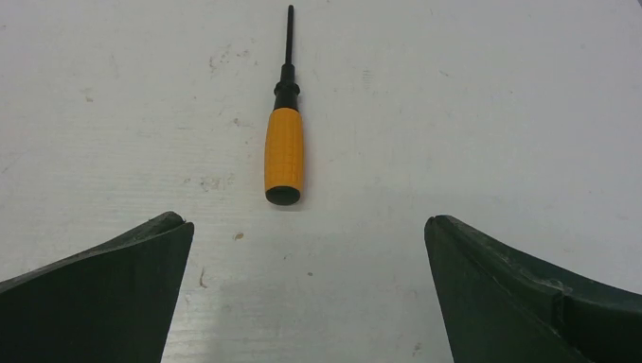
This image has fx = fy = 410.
* **the spot at (220, 123) or the spot at (91, 333) in front:** the spot at (91, 333)
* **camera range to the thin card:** no thin card visible
* **screwdriver (x, y):** (284, 141)
